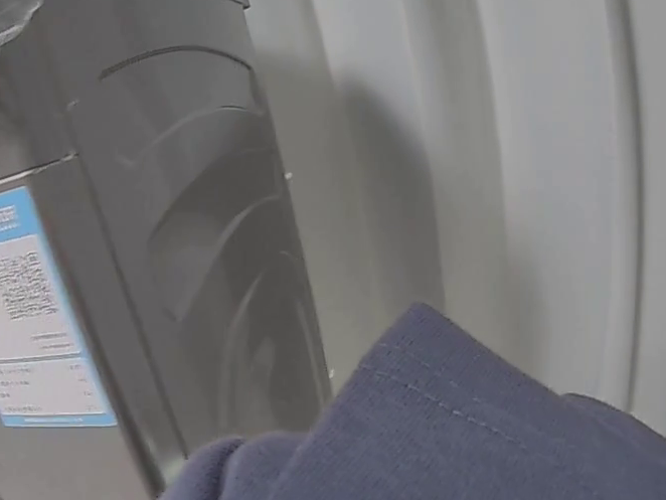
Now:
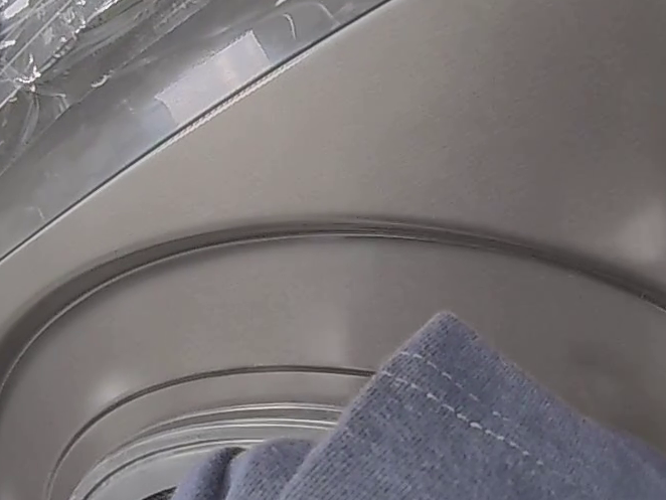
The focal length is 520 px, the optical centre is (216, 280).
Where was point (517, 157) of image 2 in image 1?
out of view
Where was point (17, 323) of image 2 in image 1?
out of view
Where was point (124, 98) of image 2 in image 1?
out of view
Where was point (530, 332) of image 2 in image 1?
out of view
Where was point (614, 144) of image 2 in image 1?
out of view
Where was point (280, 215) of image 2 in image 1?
out of view
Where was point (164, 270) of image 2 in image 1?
out of view
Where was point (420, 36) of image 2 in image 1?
out of view
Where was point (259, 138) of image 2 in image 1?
out of view
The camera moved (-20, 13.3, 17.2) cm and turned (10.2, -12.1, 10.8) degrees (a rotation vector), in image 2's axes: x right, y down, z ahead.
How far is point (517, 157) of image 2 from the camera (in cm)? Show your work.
Match in image 1: out of view, so can't triangulate
Depth by eye ≈ 11.1 cm
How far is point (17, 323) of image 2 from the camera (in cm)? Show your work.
Match in image 1: out of view, so can't triangulate
Depth by eye ≈ 20.7 cm
